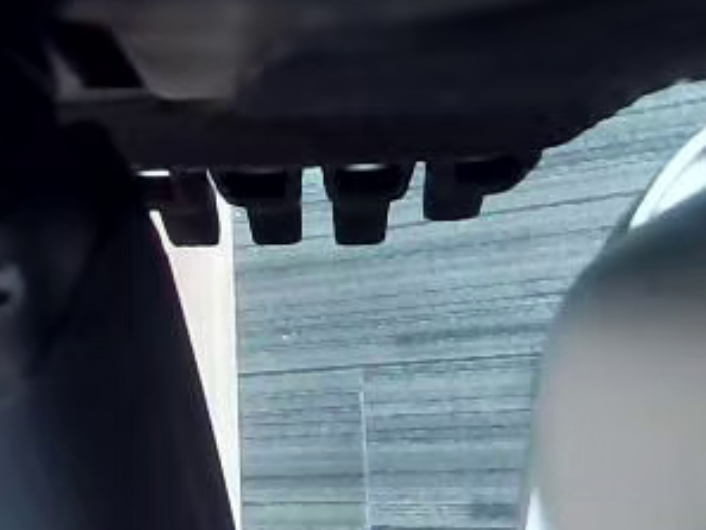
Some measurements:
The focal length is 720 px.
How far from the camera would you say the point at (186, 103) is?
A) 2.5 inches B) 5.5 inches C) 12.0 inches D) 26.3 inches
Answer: A
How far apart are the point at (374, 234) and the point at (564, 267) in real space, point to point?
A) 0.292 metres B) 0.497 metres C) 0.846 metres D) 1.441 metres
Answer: B
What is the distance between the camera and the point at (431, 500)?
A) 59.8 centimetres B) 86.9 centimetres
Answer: A
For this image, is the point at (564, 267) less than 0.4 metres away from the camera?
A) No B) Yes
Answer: A
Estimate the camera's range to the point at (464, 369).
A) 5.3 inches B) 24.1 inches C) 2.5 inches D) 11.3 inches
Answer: B
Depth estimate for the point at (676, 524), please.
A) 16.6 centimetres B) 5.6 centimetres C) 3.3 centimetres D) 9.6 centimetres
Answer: B
